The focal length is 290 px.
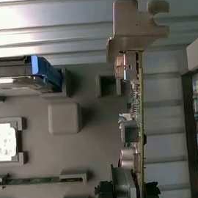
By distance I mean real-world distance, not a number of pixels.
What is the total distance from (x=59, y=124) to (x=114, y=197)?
13.9 cm

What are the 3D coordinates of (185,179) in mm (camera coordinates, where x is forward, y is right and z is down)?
(399, 123, 114)

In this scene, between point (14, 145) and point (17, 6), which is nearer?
point (14, 145)

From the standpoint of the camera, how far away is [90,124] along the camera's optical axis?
1.329ft

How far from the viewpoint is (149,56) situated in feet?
1.356

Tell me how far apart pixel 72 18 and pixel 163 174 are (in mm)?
257

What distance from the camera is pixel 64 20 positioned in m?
0.420

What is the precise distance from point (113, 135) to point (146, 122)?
50mm

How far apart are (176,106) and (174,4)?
14.9 centimetres

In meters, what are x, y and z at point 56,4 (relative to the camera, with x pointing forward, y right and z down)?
(0.422, -0.062, -0.136)

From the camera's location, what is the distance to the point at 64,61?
0.417m

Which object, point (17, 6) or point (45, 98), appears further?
point (17, 6)

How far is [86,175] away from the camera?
375mm

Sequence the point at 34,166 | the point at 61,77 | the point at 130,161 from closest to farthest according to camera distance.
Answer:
the point at 130,161 < the point at 61,77 < the point at 34,166

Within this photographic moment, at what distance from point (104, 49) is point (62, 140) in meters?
0.142

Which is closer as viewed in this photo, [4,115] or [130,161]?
[130,161]

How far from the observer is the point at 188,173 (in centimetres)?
39.9

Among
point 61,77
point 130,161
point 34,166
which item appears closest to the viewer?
point 130,161

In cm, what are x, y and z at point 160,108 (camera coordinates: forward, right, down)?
(40.7, 8.8, 1.3)

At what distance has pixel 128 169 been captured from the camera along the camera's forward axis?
15.8 cm

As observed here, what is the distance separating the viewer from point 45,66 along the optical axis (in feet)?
0.877

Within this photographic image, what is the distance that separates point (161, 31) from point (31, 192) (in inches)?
13.22

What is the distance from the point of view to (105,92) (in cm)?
39.5
